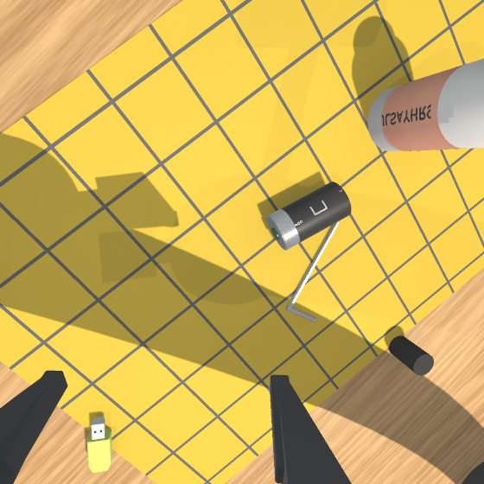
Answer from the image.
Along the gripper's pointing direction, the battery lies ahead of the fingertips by 107 millimeters.
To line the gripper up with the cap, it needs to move 159 millimeters to the right.
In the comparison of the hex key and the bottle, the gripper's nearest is the hex key.
